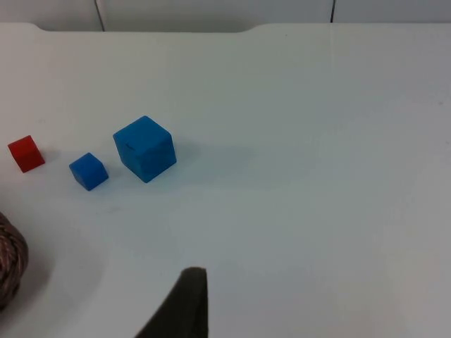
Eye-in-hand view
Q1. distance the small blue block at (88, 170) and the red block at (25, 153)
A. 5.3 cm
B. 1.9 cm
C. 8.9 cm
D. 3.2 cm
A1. C

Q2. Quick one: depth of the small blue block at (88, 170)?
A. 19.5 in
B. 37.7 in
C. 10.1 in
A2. A

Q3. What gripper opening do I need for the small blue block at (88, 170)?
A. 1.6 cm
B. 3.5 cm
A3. B

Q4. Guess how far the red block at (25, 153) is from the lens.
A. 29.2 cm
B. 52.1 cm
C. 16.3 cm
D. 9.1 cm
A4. B

